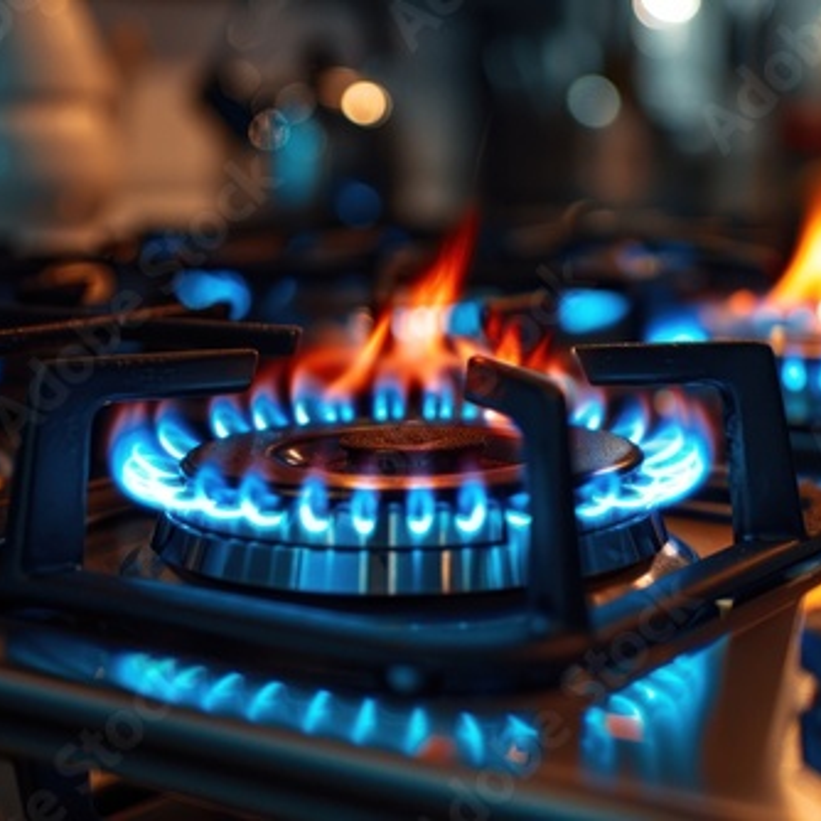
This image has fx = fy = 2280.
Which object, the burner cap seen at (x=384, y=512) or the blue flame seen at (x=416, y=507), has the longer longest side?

the blue flame

